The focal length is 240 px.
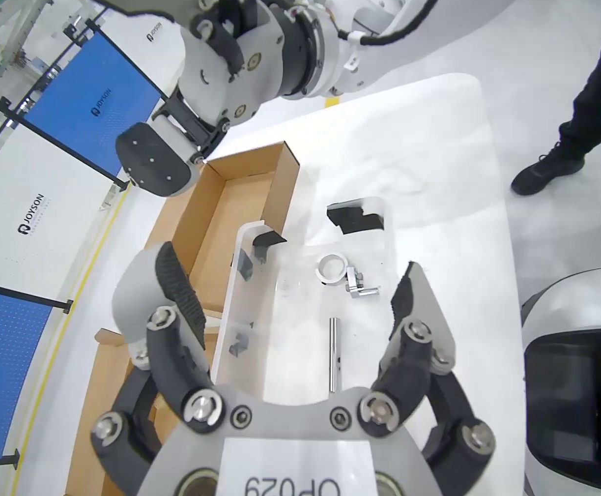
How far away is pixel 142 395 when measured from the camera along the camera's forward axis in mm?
70

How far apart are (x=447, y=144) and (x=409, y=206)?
0.382ft

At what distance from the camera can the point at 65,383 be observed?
160.8 centimetres

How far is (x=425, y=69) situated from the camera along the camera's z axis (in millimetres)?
1358

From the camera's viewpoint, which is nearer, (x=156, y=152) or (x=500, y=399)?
(x=156, y=152)

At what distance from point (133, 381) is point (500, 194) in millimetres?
390

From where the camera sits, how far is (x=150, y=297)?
88 mm

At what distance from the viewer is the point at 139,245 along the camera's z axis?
6.408ft

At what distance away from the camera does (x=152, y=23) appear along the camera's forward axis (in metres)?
2.841

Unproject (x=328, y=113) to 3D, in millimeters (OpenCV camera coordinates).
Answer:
(59, -283, 499)

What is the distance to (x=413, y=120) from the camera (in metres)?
0.397

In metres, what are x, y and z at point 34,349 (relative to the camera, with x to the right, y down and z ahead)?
(-2.502, 0.955, 1.875)

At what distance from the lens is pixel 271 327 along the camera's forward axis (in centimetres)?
34.3

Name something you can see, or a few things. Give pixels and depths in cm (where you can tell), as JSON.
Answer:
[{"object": "tray", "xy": [243, 294], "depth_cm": 30.2}, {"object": "ring", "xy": [331, 268]}]

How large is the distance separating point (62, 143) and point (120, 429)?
3296 mm

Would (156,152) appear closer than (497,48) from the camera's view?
Yes

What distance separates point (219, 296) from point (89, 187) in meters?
2.964

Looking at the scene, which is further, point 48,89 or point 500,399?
point 48,89
